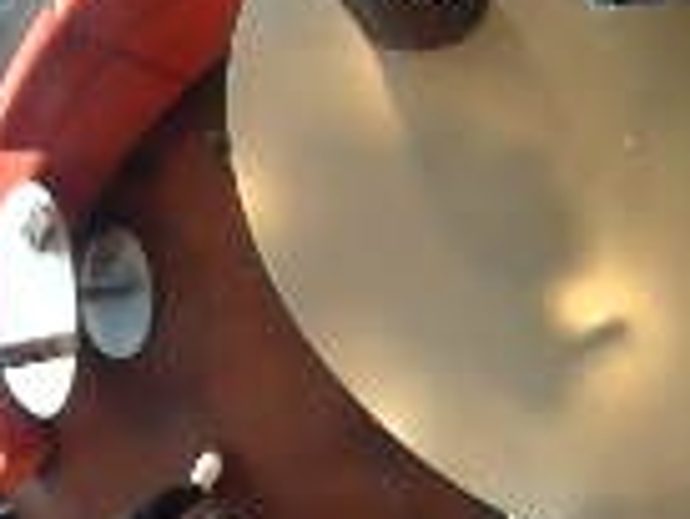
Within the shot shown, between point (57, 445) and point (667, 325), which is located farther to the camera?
point (57, 445)

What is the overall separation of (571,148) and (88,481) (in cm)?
269.9

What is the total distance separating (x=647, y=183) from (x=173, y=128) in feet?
5.373

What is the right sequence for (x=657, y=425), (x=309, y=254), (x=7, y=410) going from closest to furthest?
1. (x=657, y=425)
2. (x=309, y=254)
3. (x=7, y=410)

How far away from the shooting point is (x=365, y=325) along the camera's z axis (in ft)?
1.080

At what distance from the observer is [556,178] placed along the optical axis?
28.0 centimetres

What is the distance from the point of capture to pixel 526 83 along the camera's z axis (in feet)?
0.970

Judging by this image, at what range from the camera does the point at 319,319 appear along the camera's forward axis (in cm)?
34.6

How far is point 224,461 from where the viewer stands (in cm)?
133.2

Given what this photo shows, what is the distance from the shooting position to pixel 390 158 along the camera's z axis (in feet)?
1.095

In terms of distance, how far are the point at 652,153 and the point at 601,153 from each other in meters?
0.042

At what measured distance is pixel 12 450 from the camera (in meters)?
1.639

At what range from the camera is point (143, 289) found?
1.484 meters

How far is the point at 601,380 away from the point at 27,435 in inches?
112.66

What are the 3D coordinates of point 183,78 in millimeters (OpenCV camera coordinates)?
(-585, -719, 1379)

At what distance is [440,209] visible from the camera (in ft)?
1.028

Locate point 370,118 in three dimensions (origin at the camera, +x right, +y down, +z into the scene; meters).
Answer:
(0.021, -0.126, 0.345)

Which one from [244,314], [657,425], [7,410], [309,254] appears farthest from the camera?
[7,410]

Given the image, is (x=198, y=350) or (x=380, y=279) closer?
(x=380, y=279)

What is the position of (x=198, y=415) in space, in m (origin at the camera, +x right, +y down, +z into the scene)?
(-0.612, 0.606, 1.392)

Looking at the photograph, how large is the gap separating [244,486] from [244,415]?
316 mm

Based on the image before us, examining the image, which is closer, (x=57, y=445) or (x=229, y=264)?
(x=229, y=264)

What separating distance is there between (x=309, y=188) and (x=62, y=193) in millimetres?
1667
